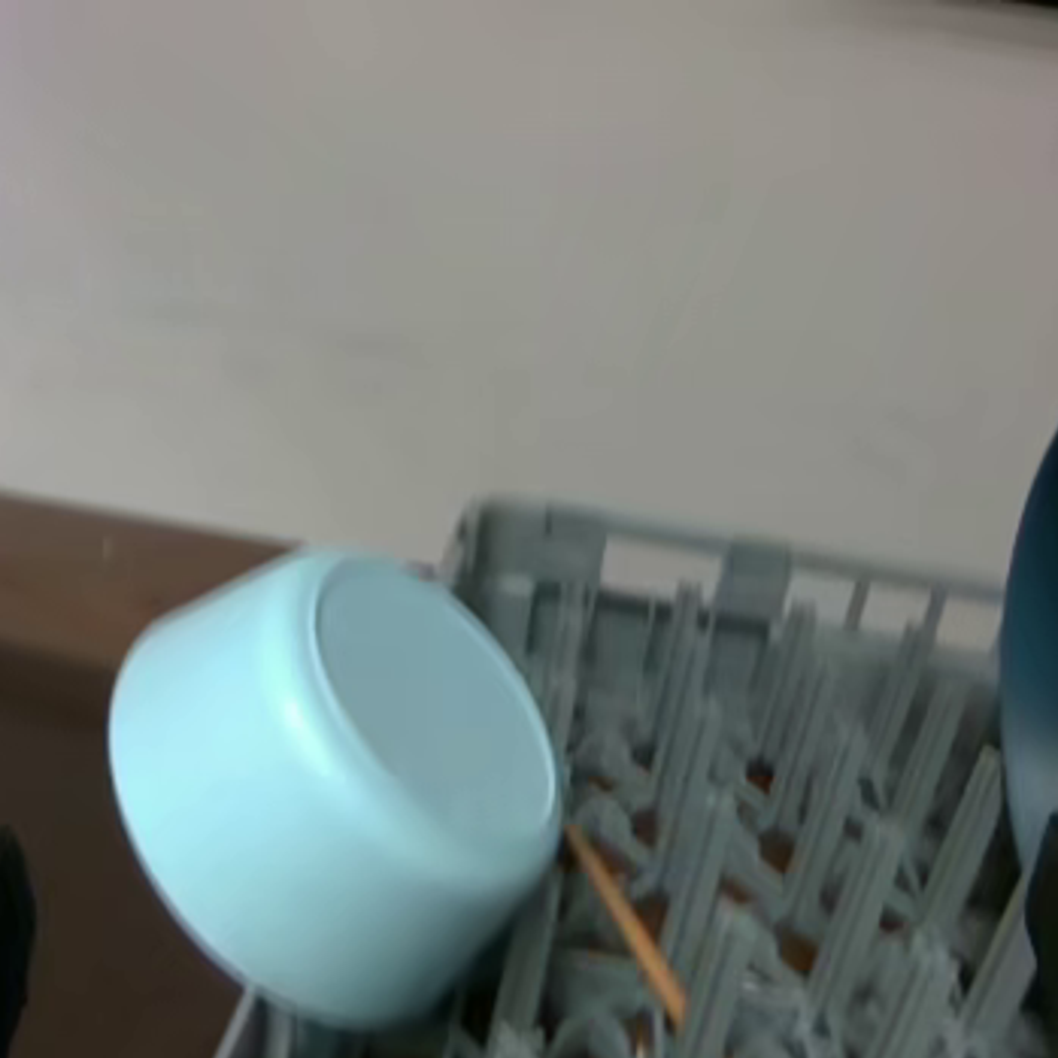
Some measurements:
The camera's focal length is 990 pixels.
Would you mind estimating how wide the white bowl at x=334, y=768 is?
10.5 cm
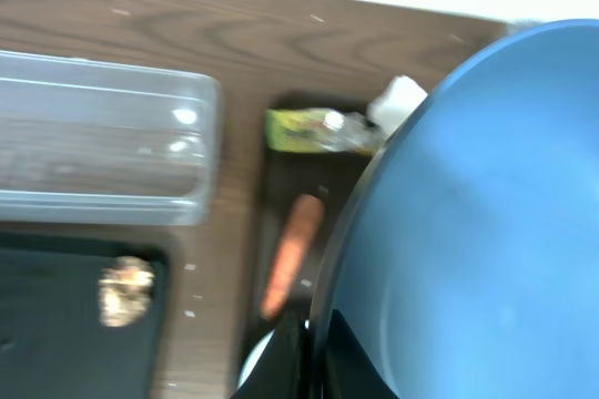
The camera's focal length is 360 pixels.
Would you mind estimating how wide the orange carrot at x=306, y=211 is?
2.8 cm
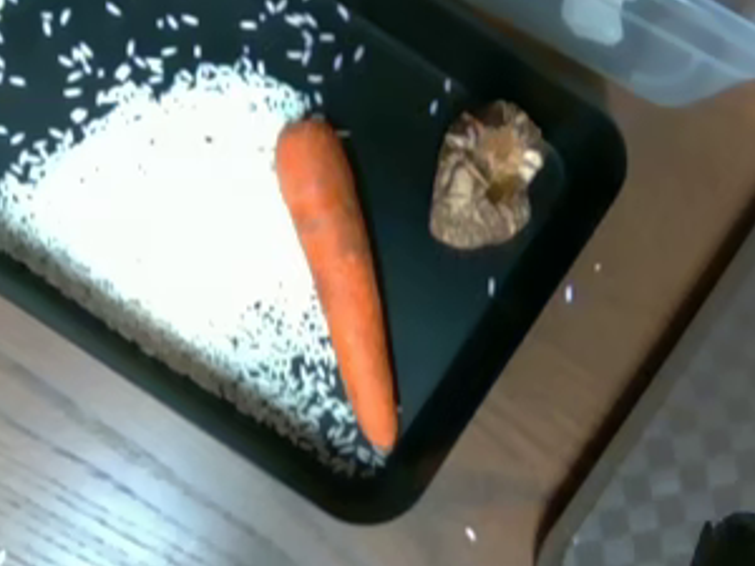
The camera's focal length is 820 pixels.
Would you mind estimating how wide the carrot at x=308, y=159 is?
2.5 cm
